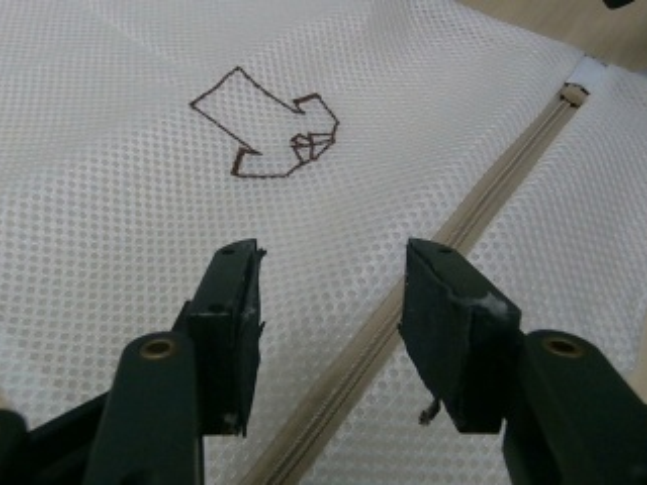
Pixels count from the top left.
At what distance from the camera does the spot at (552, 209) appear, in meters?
Approximately 0.197 m
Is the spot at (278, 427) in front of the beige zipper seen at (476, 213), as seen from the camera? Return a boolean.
True
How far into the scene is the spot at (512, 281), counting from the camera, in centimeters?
Approximately 17.3 cm
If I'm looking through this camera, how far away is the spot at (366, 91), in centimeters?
Approximately 22.7 cm
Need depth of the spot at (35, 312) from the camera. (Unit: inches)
Approximately 5.8 in
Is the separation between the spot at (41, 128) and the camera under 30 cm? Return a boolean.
True
